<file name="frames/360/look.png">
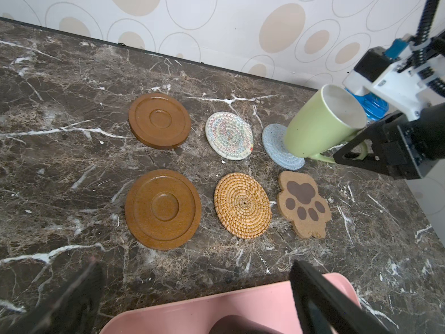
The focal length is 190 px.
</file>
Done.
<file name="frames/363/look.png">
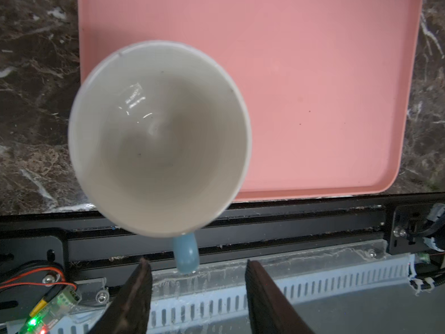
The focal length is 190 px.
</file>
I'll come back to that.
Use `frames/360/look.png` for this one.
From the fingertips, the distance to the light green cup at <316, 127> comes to 300 millimeters.
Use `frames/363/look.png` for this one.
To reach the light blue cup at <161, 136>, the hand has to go left.
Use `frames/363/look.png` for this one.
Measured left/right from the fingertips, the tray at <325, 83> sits 155 millimeters to the right.
